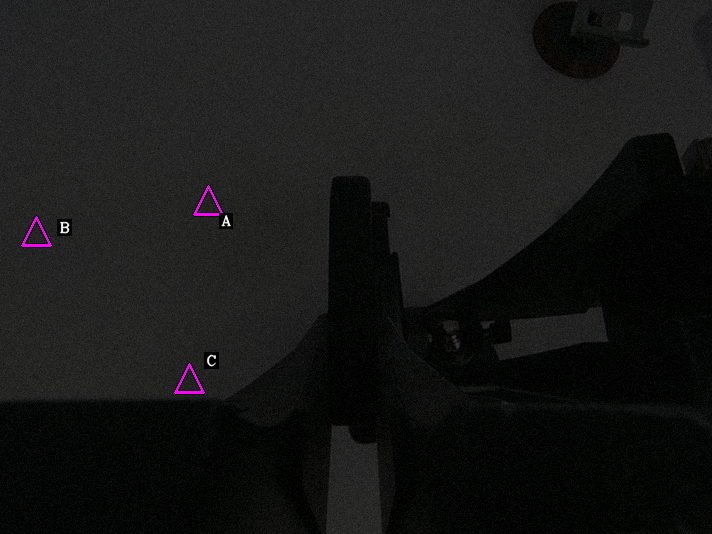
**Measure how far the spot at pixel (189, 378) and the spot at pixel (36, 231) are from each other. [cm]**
roughly 17.8 cm

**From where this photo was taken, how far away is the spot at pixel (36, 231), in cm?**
roughly 35.5 cm

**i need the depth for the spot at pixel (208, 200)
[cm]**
roughly 37.6 cm

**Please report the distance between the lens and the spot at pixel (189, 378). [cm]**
roughly 34.0 cm

